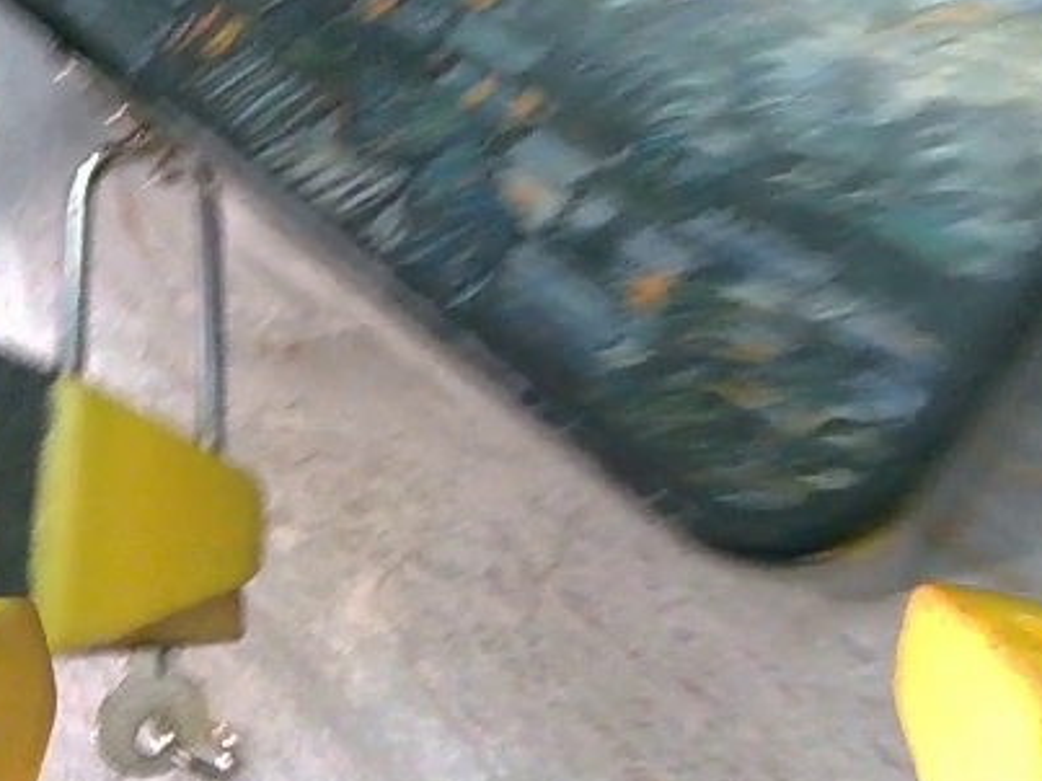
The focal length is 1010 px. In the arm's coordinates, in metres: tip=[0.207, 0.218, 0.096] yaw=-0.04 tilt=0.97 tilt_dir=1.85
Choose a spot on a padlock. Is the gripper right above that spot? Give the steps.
Padlock: at (146, 546)
Where the gripper would land: (684, 682)
Error right in the picture ≈ -0.053 m
Error up in the picture ≈ 0.014 m
Picture right, in the arm's axes = (cos(yaw), sin(yaw)) = (cos(-0.04), sin(-0.04)) = (0.999, -0.040)
Picture up, in the arm's axes = (-sin(yaw), cos(yaw)) = (0.040, 0.999)
Move = error right × picture right + error up × picture up = -0.053 × (0.999, -0.040) + 0.014 × (0.040, 0.999) = (-0.052, 0.016) m
Target = tip + move = (0.207, 0.218) + (-0.052, 0.016) = (0.155, 0.234) m
Length of the move = √((-0.052)² + 0.016²) = 0.054 m
Lined up (within 0.02 m)? 0.054 ≥ 0.02, so no
